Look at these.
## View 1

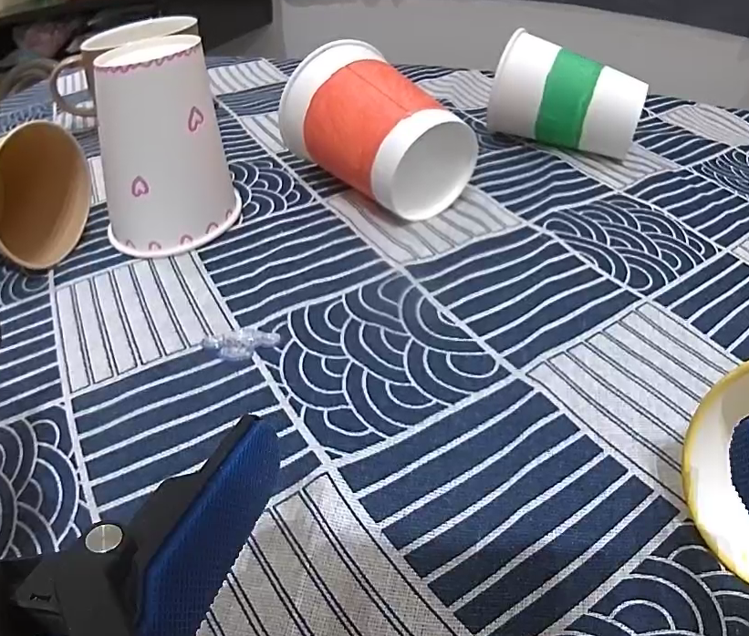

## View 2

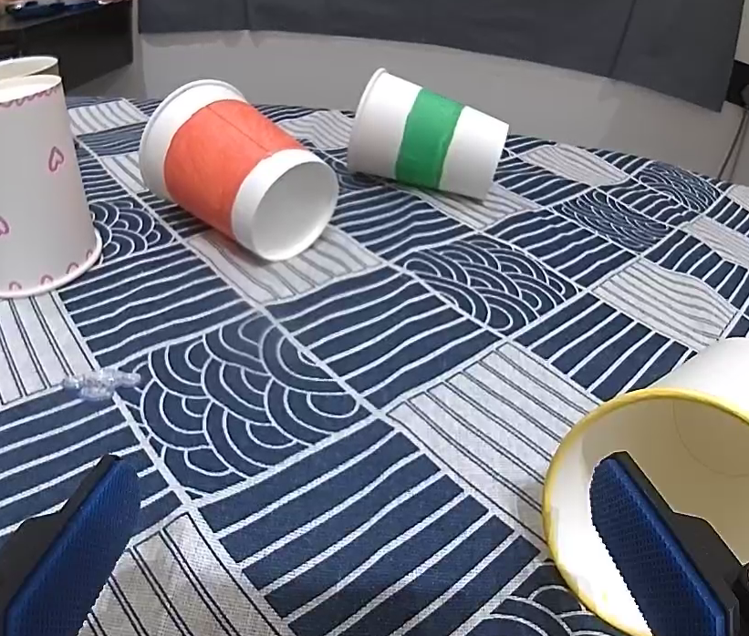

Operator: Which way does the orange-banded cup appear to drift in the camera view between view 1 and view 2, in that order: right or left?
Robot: left
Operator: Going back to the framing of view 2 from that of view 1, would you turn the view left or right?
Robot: right
